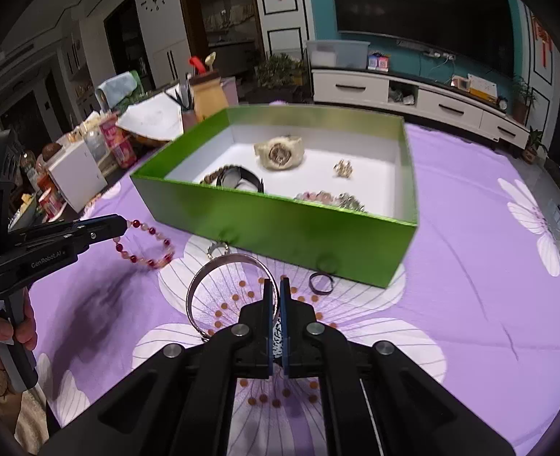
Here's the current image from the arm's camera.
Prompt: Work out how far the purple tablecloth at (462, 246) is from the camera's viewpoint. Tell me briefly.
Response: Somewhere near 18 centimeters.

Prompt: Distance of the green box at (281, 228) from camera < 7 centimeters?
Response: No

Prompt: Q: distance between the green box at (281, 228) and the purple tablecloth at (462, 246)? Tell me briefly.
Response: 19 centimeters or so.

